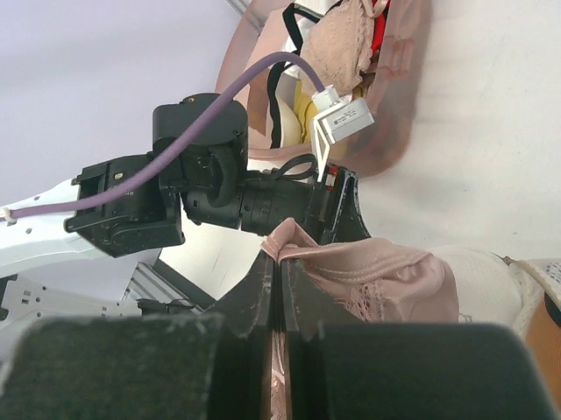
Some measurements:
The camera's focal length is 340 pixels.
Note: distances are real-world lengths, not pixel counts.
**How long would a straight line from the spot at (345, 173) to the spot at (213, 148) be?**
Around 11.2 centimetres, point to point.

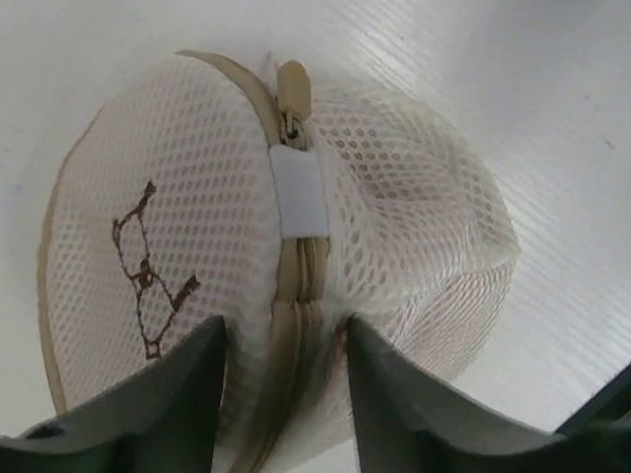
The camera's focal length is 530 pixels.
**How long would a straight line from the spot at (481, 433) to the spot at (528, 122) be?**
Around 20.2 centimetres, point to point.

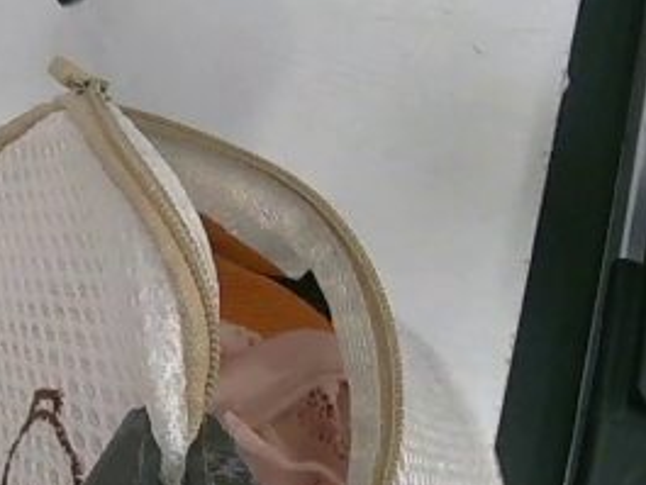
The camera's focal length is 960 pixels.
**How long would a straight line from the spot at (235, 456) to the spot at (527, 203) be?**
Around 32.5 centimetres, point to point.

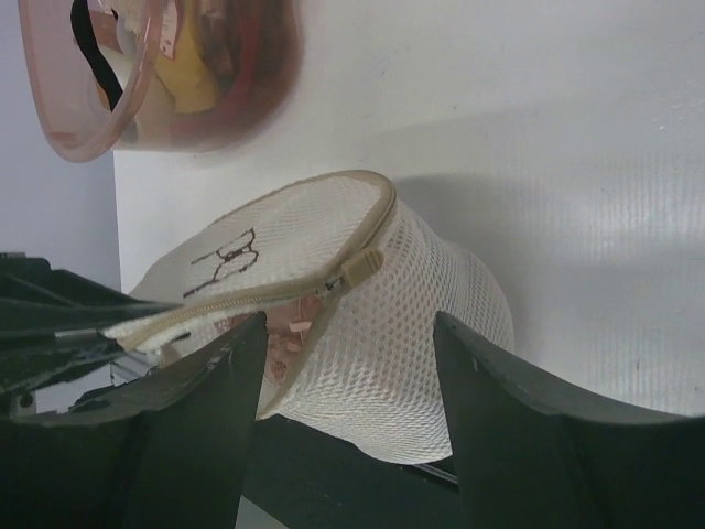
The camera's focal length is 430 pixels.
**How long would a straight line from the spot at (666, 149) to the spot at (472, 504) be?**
Around 22.2 centimetres, point to point.

